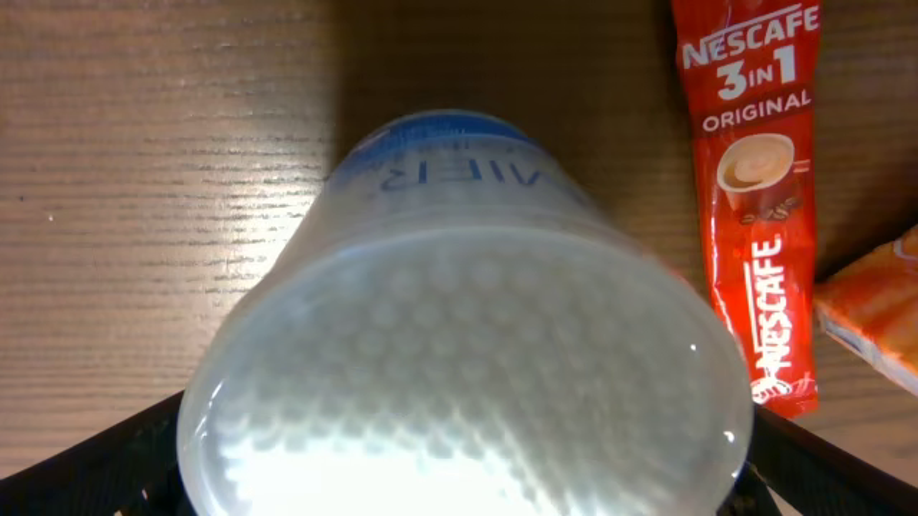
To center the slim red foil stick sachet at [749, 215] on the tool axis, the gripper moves 0.081 m right and 0.028 m up.
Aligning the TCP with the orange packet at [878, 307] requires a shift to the right.
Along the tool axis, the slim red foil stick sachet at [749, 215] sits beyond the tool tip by 0.050 m.
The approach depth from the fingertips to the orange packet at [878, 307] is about 0.043 m.
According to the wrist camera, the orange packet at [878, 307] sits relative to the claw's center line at 0.003 m up.
